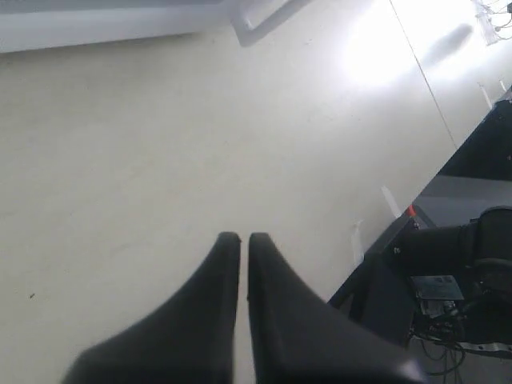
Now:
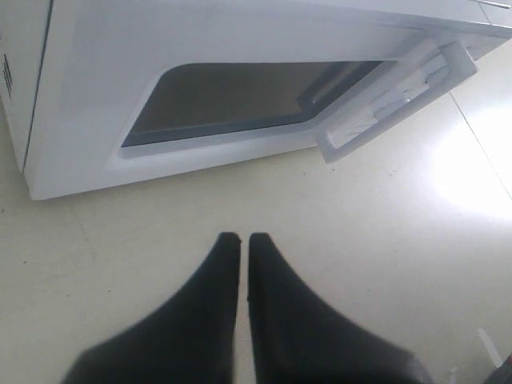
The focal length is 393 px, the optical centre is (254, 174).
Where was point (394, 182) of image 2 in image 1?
[309, 51]
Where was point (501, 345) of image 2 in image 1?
[399, 198]
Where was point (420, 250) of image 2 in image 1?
[333, 119]
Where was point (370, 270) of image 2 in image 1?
[285, 141]
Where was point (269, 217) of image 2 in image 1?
[176, 91]
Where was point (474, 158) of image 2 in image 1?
[388, 25]
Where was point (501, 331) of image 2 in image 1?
[402, 187]
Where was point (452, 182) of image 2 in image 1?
[366, 51]
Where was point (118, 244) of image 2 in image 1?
out of view
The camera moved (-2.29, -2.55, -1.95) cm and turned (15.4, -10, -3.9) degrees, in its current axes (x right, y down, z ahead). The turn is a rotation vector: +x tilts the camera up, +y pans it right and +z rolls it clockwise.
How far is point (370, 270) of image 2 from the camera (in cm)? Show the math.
Match in image 1: (285, 141)
Lens distortion: small
Without the rotation = (285, 141) rotated by (-15.4, 10, 3.9) degrees = (356, 253)
Disparity in y = 253 - 270 = -17 px
Pixels from centre = 253 - 174 = 79 px
Depth = (focal length * move down - pixels from centre * move ahead) / disparity = (393 * (-2.55) - 79 * (-1.95)) / (-17) = (-1002.15 - (-154.05)) / (-17) = -848.1 / (-17) = 49.9 cm
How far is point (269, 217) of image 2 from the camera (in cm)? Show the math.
Match in image 1: (176, 91)
Lens distortion: small
Without the rotation = (176, 91) rotated by (-15.4, 10, 3.9) degrees = (249, 196)
Disparity in y = 196 - 217 = -21 px
Pixels from centre = 196 - 174 = 22 px
Depth = (focal length * move down - pixels from centre * move ahead) / disparity = (393 * (-2.55) - 22 * (-1.95)) / (-21) = (-1002.15 - (-42.9)) / (-21) = -959.25 / (-21) = 45.7 cm
